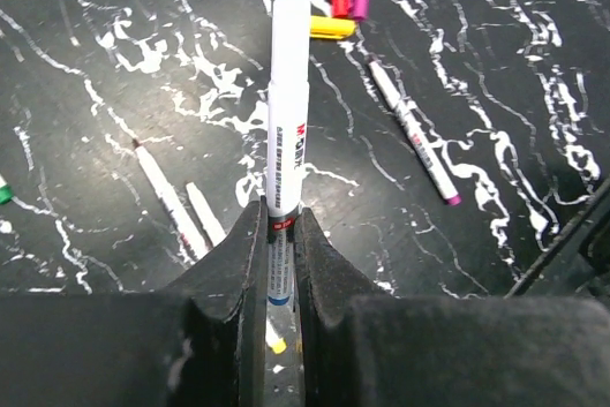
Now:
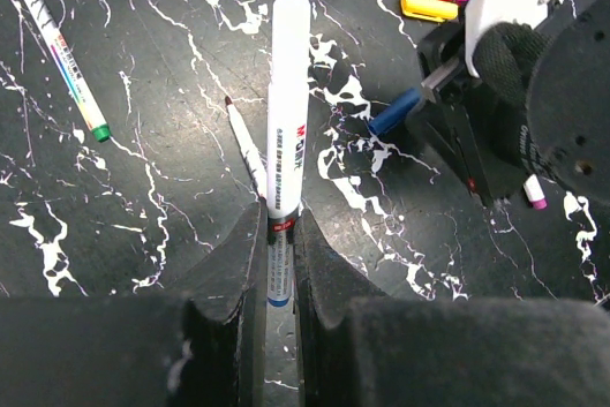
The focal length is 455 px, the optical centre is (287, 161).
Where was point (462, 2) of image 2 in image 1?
[358, 18]
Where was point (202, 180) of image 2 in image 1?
[119, 227]
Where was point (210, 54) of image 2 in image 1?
[111, 98]
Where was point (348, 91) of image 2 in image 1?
[258, 117]
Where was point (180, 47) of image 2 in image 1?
[78, 95]
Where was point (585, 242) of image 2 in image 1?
[499, 229]
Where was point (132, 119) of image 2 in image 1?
[34, 175]
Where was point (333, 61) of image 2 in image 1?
[240, 89]
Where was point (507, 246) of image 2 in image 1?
[430, 244]
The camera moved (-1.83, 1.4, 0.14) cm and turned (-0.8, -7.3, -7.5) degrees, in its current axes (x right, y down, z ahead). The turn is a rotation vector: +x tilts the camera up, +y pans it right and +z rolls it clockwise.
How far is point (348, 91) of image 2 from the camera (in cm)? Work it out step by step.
Same point in image 1: (258, 117)
Lens distortion: small
With the camera's turn undone = (258, 117) rotated by (0.8, 7.3, 7.5) degrees = (322, 111)
Disparity in x = 322 - 348 = -26 px
Pixels from centre = 322 - 287 = 35 px
Depth = (focal length * move right - pixels from centre * move ahead) / disparity = (455 * (-1.83) - 35 * 0.14) / (-26) = (-832.65 - 4.9) / (-26) = -837.55 / (-26) = 32.2 cm
